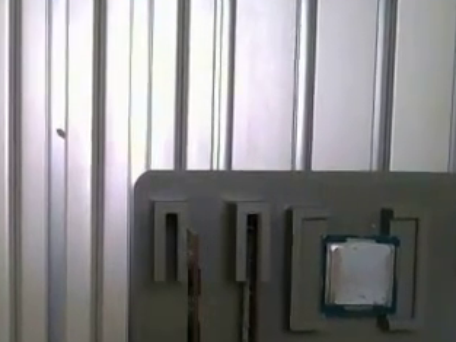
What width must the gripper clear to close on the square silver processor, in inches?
1.3 inches
